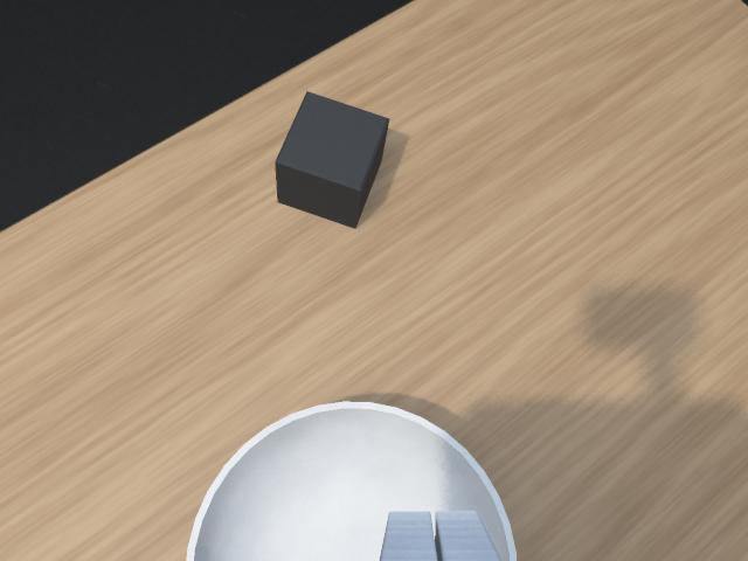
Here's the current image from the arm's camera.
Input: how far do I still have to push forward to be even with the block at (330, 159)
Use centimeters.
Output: Approximately 25.6cm.
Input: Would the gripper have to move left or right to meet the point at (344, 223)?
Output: Hmm, left.
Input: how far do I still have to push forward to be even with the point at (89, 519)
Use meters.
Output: 0.195m from the fingertips.
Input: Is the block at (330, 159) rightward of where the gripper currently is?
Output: No.
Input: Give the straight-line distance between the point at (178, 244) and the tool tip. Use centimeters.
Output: 29.7cm from the fingertips.
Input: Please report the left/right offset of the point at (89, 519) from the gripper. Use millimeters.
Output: Estimate: 144mm to the left.
